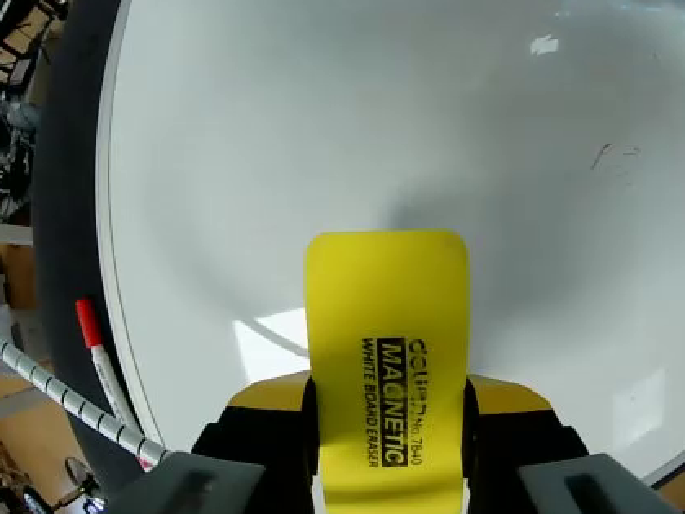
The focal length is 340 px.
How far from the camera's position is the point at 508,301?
0.17 m

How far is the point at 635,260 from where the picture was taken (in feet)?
0.52

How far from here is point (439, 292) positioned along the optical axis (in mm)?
93

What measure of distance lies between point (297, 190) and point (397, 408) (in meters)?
0.13

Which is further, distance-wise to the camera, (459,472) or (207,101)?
(207,101)

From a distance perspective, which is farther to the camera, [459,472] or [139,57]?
[139,57]

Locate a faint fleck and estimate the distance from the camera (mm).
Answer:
[604,155], 161 mm

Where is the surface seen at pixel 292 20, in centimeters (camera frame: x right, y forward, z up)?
(-3.9, 19.1, 15.7)

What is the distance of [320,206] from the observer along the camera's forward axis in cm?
18.7

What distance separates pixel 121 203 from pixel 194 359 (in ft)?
0.40

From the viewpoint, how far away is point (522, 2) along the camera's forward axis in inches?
6.57

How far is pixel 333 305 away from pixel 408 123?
0.419ft

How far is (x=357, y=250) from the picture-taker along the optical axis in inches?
3.78

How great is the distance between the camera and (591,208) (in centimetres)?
16.3

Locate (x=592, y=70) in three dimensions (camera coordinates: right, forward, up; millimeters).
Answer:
(165, 160, 124)

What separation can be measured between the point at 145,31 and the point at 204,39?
0.08 m

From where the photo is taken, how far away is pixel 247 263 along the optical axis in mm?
193
